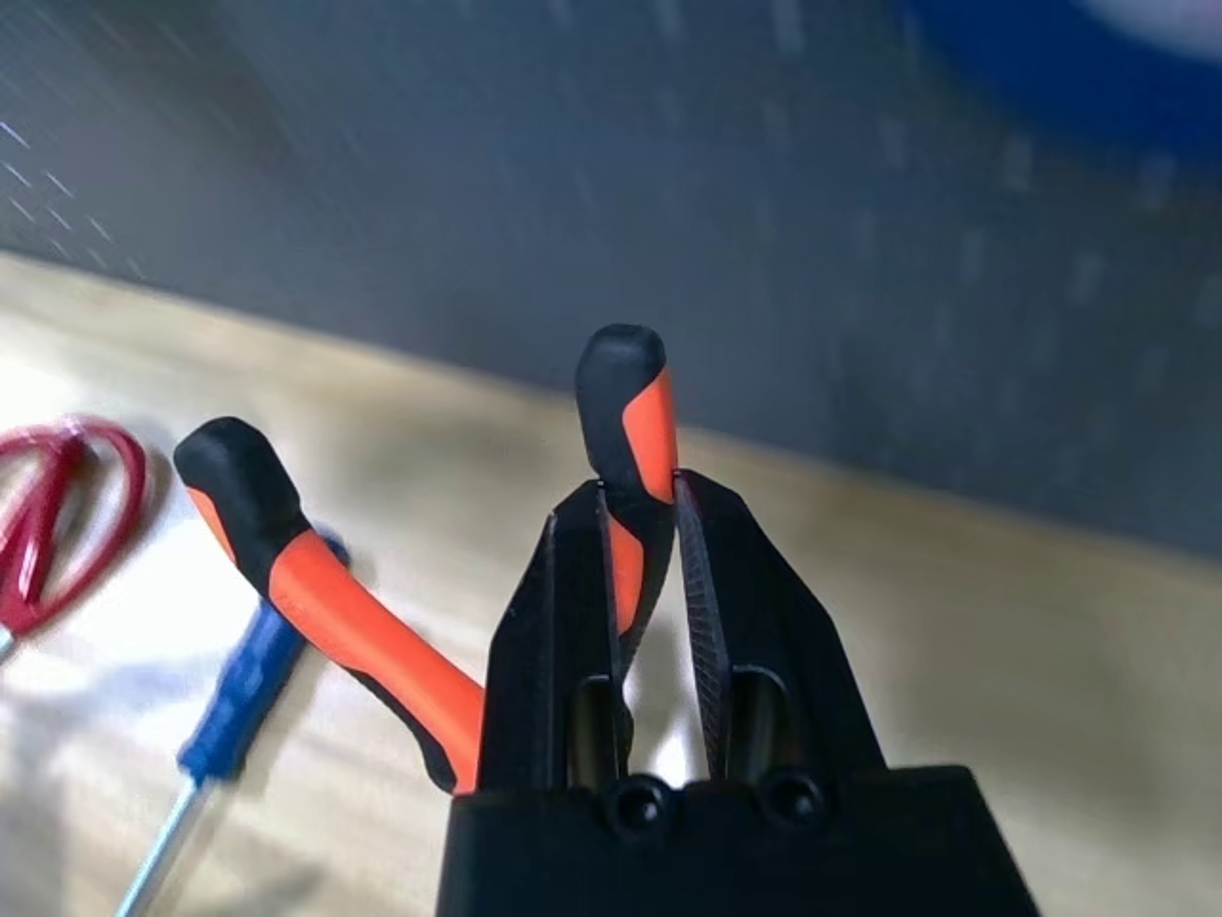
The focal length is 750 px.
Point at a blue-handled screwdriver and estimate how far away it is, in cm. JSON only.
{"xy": [256, 669], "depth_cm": 26.3}
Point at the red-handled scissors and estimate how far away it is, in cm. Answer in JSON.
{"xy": [58, 447], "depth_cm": 32.5}
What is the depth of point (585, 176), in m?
0.21
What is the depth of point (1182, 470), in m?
0.23
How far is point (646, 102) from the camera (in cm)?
18.9
